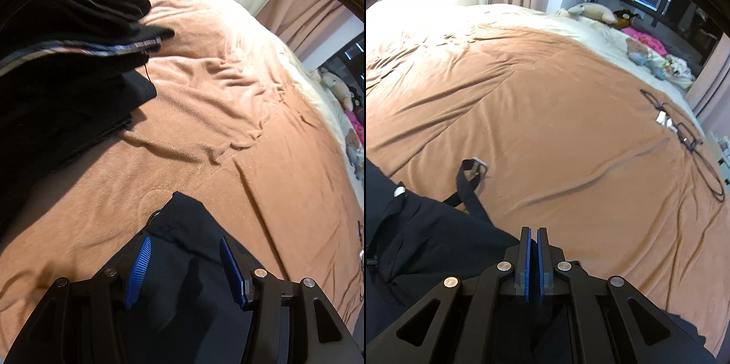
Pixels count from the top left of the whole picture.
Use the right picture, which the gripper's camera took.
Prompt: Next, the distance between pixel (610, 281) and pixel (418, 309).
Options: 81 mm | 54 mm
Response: 81 mm

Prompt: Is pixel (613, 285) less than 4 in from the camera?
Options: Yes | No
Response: Yes

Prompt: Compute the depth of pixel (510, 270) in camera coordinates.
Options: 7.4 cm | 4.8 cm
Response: 7.4 cm

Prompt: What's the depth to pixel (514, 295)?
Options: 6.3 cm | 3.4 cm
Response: 6.3 cm

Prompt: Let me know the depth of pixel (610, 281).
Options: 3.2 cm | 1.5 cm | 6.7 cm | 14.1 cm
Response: 6.7 cm

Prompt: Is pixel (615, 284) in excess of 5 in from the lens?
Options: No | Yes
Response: No

